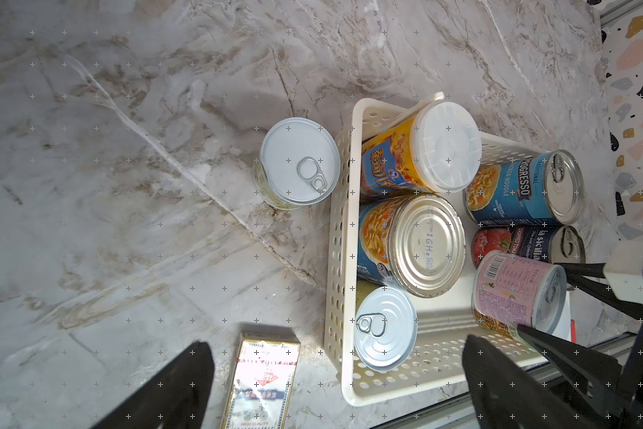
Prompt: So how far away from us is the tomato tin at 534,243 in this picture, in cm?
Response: 32.0 cm

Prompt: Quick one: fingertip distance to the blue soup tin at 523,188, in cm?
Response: 32.3 cm

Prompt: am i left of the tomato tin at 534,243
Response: yep

